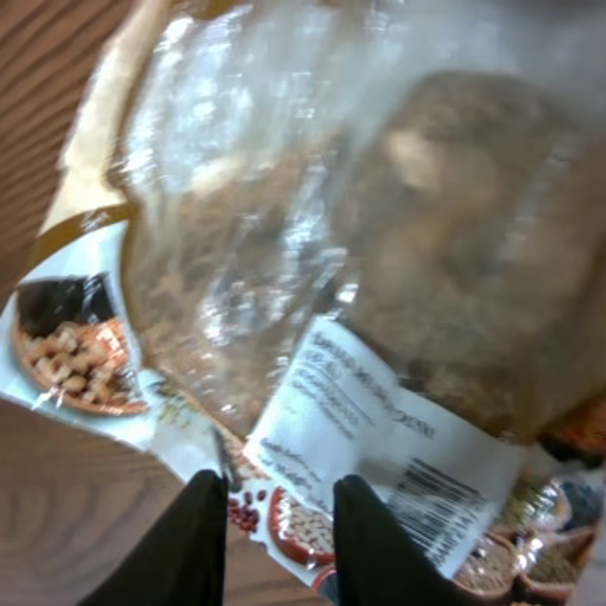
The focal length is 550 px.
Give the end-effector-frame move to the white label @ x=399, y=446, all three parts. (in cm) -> Right by 2.1 centimetres, up by 0.5 centimetres, forward by 0.8 centimetres
